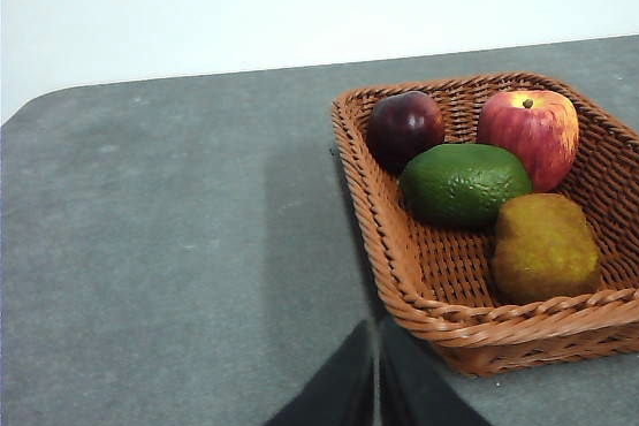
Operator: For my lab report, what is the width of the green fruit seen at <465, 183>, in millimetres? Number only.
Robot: 56
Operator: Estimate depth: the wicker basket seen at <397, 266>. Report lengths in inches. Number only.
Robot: 9.2
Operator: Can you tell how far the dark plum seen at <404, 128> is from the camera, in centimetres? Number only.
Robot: 38.3
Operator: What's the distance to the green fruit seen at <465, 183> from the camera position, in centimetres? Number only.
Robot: 31.7
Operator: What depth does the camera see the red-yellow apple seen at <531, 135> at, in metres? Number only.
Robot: 0.346
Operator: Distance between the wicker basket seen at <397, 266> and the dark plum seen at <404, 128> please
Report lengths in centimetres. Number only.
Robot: 17.3
